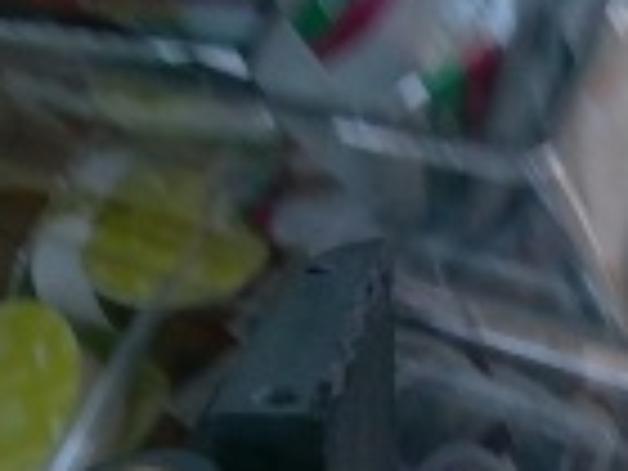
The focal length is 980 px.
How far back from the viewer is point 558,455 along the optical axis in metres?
0.229

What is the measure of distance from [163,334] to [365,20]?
154 mm

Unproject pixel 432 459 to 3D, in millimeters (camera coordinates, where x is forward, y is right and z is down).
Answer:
(248, 31, 58)

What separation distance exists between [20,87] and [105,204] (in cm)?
10.9

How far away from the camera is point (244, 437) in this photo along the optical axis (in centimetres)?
7.5

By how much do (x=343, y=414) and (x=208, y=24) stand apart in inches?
4.55

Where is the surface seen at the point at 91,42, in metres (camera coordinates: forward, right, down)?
(0.169, -0.035, -0.031)

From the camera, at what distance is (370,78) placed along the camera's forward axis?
15.3 centimetres

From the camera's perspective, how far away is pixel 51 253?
31.9 centimetres

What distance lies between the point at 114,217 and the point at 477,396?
128 mm

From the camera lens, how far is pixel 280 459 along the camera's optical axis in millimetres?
74

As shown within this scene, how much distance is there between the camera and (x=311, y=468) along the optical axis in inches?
2.92

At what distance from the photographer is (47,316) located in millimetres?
277

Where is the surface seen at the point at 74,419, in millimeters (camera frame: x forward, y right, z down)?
(258, -58, 46)

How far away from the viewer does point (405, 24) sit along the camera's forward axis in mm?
155

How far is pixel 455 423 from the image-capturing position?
249 millimetres

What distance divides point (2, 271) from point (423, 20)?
21.2 cm
